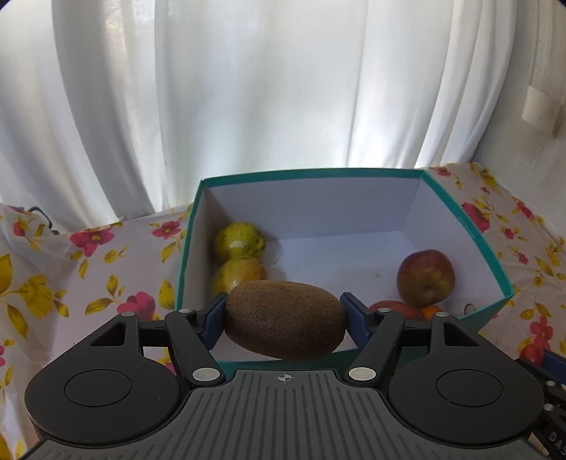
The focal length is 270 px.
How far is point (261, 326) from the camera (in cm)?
11.5
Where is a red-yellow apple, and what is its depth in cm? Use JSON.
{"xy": [425, 275], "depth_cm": 24.9}
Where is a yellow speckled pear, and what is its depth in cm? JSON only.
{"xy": [240, 238], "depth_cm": 29.2}
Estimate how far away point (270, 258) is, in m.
0.344
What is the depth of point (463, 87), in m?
0.389
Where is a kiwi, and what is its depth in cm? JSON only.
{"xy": [283, 320], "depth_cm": 11.4}
